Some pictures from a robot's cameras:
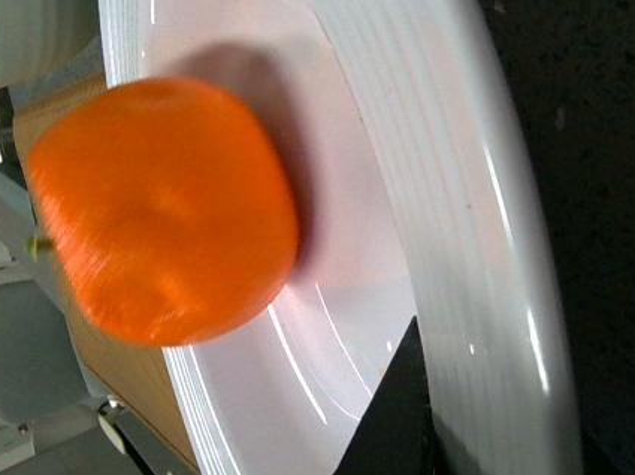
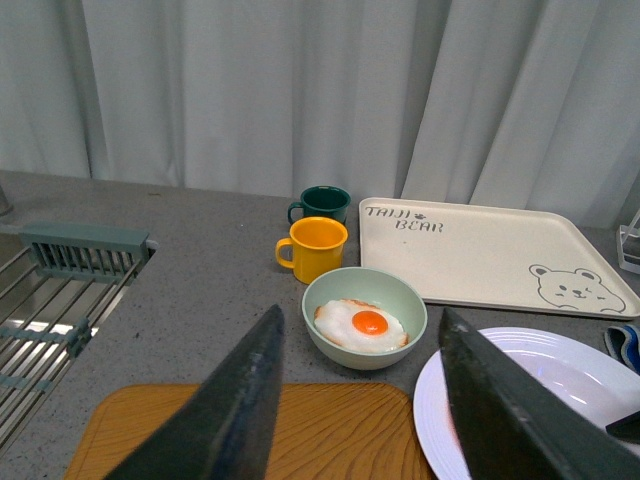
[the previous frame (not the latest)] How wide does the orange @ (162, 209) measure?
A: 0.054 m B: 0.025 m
A
